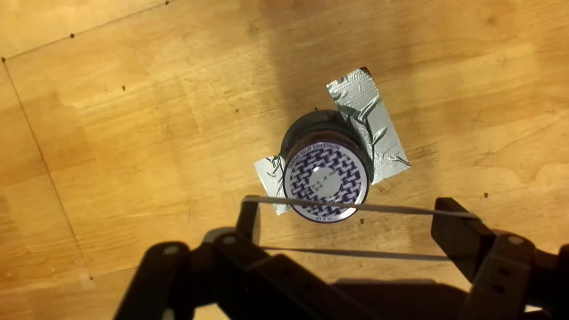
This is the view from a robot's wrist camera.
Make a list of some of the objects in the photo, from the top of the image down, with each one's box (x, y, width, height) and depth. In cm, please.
- silver duct tape: [327, 68, 83, 116], 36.7 cm
- jar with purple lid: [280, 110, 93, 113], 25.0 cm
- silver duct tape: [254, 156, 37, 59], 39.3 cm

